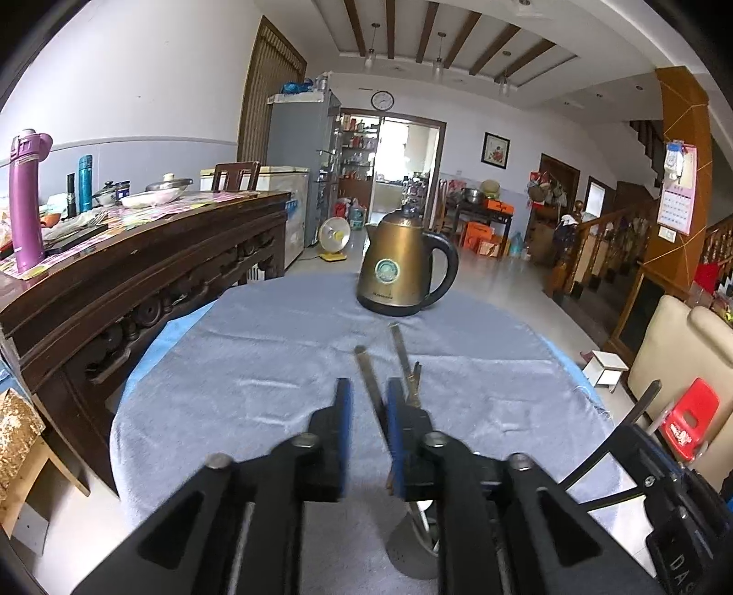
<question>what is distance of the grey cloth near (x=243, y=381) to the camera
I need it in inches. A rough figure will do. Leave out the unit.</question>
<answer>15</answer>
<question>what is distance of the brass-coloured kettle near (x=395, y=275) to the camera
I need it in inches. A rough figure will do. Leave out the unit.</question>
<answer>22</answer>
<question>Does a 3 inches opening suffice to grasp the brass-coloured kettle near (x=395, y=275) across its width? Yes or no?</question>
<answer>No.</answer>
